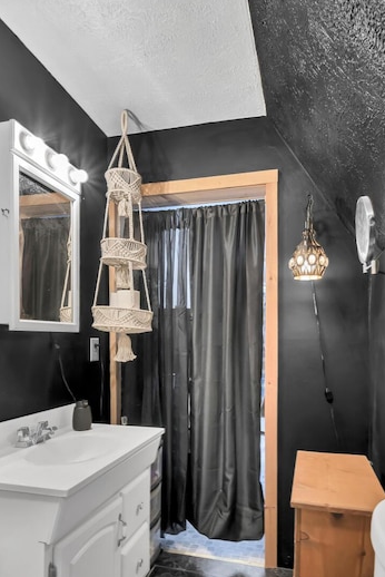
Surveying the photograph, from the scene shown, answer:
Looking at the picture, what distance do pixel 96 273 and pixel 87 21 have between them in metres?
1.12

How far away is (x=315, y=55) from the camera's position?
135cm

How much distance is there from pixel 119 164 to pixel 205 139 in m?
0.52

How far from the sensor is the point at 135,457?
1.57 m

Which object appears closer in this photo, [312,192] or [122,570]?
[122,570]

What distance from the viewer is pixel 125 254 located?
2009 mm

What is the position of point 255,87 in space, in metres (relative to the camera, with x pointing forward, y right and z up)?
(2.14, 0.32, 0.95)

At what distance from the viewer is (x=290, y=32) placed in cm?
143

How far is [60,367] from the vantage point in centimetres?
194

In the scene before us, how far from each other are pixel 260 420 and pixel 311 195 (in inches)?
50.9

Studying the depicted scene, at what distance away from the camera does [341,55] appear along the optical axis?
1.20m

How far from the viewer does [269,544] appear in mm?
1895

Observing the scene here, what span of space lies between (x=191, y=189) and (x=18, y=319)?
4.12 feet

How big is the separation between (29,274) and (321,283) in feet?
4.73

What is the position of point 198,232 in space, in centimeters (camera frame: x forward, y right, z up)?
(247, 4, 30)

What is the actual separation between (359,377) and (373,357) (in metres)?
0.18

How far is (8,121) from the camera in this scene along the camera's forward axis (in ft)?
5.41

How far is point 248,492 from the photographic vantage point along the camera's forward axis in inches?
83.3

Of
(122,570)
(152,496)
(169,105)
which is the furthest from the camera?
(169,105)

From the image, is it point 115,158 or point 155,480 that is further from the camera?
point 115,158

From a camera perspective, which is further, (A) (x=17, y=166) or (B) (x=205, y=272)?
(B) (x=205, y=272)

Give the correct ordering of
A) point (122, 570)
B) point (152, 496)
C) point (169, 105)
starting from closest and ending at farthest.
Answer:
point (122, 570), point (152, 496), point (169, 105)

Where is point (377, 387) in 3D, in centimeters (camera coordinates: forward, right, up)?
(172, 86, -47)
